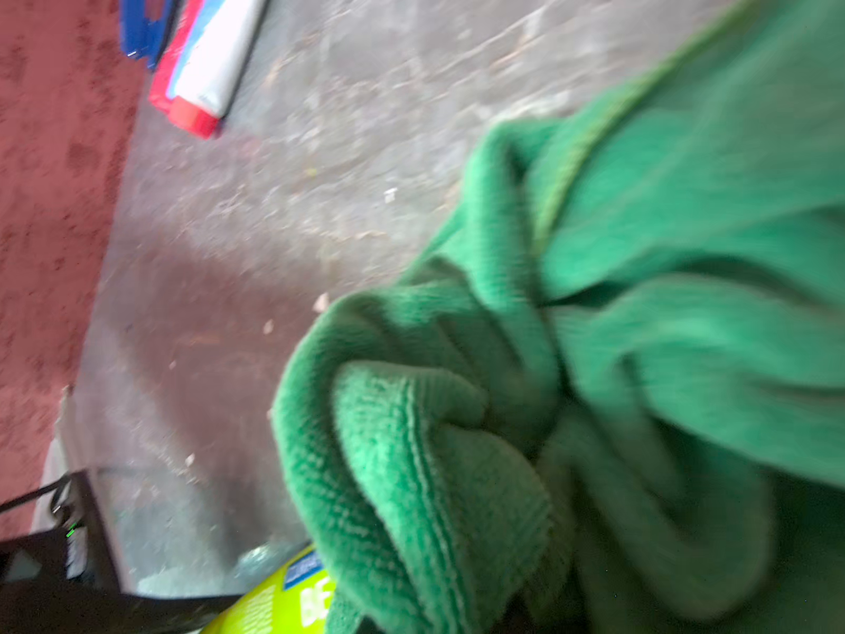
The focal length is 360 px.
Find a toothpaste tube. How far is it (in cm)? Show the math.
Location: (210, 62)
Edges: (183, 50), (241, 71)
Span in the image = √((241 - 183)² + (71 - 50)²) = 62 px
Real span ≈ 4.6 cm
Distance from the camera = focal length · real span / span in the image = 360 · 4.6 / 62 = 26.7 cm
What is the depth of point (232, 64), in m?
0.265
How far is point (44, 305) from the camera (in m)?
0.507
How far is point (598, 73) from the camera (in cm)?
10.6
